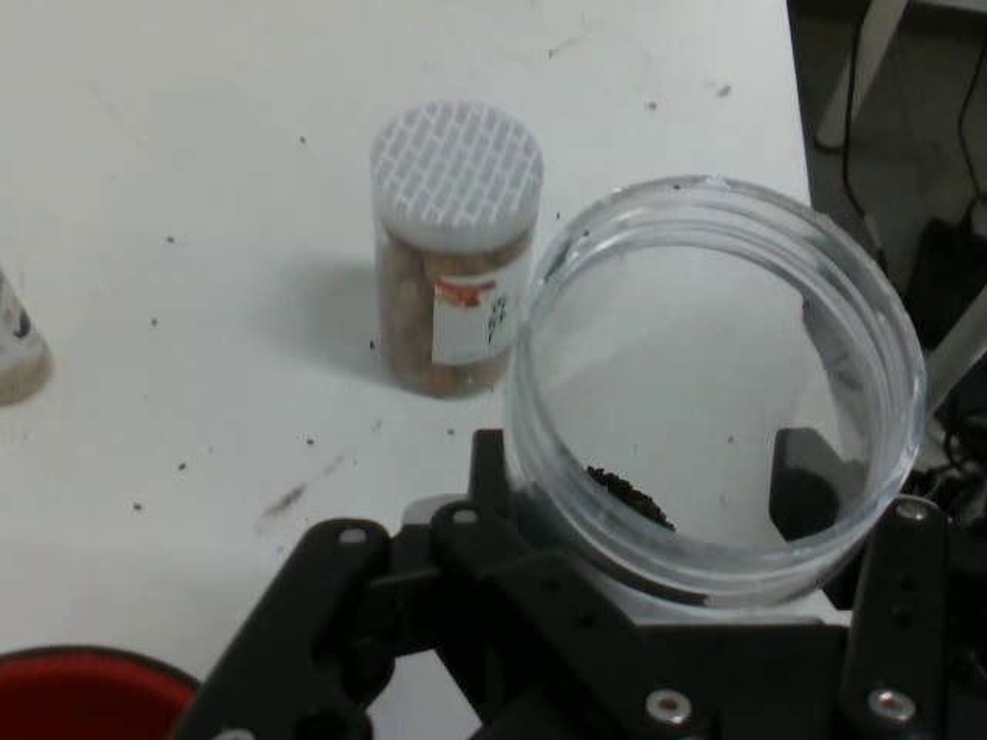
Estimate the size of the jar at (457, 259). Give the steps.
Real size ≈ 12.8 cm
Edges: (457, 102), (457, 395)
Size in the image = 395 - 102 = 293 px
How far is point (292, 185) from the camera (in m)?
0.490
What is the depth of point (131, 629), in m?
0.358
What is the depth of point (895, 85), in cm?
141.6
